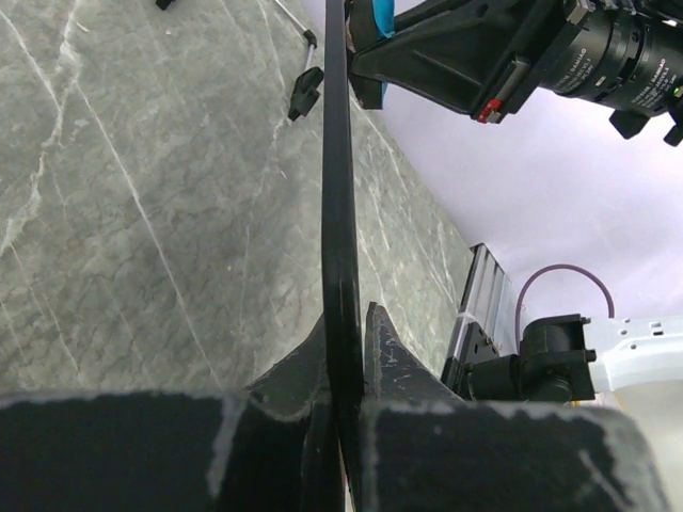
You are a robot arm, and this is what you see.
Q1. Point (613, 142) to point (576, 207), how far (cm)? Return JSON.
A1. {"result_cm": 10.9}

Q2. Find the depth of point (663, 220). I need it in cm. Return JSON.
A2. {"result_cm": 62.8}

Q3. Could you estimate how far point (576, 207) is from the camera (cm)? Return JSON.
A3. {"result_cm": 66.9}

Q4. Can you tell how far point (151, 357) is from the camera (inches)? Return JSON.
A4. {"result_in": 11.5}

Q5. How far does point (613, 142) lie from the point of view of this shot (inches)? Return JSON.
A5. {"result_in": 23.6}

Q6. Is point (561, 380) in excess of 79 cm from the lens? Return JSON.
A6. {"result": false}

